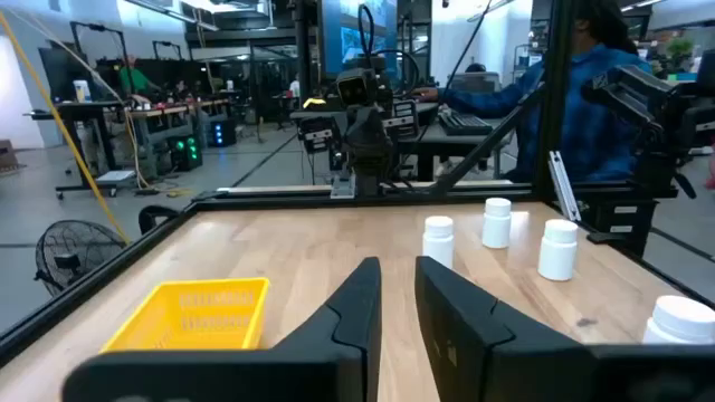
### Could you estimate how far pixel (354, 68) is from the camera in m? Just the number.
0.59

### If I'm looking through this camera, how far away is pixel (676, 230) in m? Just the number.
2.41

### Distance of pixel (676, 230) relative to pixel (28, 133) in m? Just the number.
5.84

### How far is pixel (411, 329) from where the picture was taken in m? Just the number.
0.38

